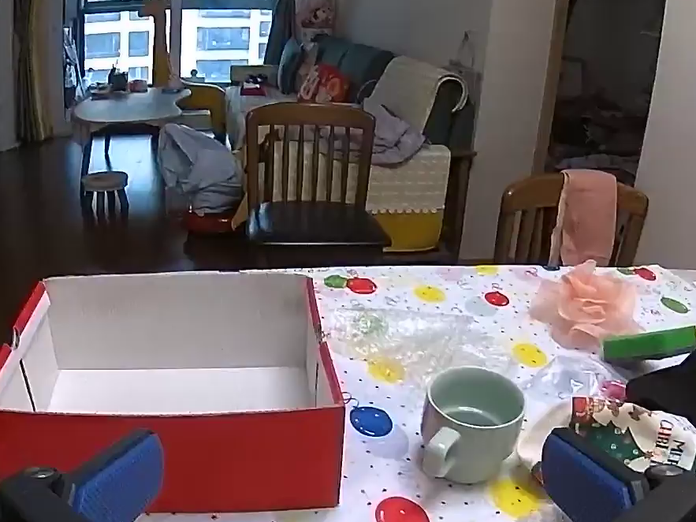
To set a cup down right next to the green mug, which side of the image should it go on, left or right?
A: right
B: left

A: right

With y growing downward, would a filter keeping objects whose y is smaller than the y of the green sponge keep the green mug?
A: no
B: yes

A: no

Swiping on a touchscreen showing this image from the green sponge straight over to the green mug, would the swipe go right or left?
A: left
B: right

A: left

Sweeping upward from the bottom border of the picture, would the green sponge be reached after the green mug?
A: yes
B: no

A: yes

